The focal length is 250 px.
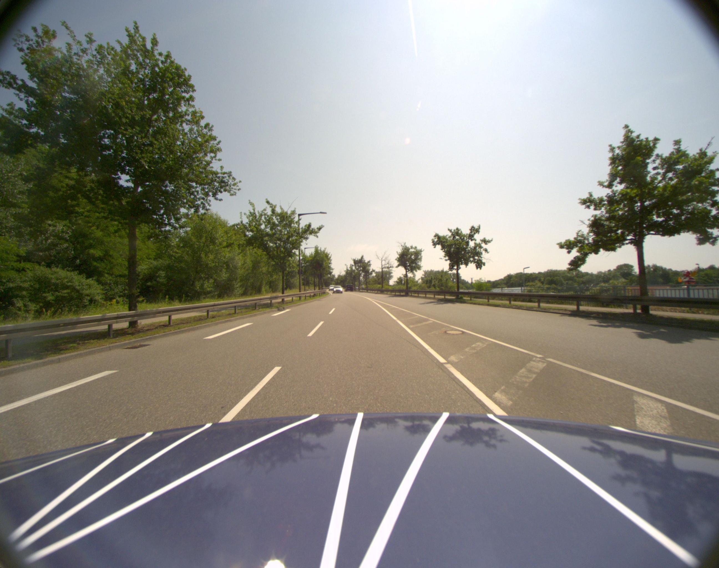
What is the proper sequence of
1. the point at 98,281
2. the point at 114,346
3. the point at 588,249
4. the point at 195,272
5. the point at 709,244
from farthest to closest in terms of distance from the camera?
the point at 195,272 → the point at 98,281 → the point at 588,249 → the point at 709,244 → the point at 114,346

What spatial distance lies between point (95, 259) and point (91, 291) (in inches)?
207

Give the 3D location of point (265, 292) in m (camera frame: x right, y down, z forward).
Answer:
(-10.66, 0.64, 28.27)

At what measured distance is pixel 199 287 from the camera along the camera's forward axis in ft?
62.5

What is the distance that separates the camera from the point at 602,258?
10826mm

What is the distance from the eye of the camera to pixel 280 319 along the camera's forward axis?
12.6 m

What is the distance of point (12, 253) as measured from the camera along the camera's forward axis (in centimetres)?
1079

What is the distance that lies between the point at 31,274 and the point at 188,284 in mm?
7810

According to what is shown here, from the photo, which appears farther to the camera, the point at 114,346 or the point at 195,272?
the point at 195,272

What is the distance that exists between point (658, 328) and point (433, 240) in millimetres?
14708

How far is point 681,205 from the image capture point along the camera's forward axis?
7.61m

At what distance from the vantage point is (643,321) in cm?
837

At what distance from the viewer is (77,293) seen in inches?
489

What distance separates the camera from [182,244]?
1932 centimetres

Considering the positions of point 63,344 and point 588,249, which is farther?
point 588,249

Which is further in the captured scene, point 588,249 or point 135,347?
point 588,249

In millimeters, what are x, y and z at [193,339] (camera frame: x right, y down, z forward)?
(-5707, 1788, 8590)

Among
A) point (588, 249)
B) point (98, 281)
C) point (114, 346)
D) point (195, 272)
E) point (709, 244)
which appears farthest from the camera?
point (195, 272)

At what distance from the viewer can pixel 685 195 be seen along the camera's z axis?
7744 millimetres

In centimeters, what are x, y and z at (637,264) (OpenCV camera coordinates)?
(995, -81, 909)

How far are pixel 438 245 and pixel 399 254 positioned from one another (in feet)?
39.0

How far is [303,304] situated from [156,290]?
10.1 meters

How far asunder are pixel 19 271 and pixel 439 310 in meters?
20.5
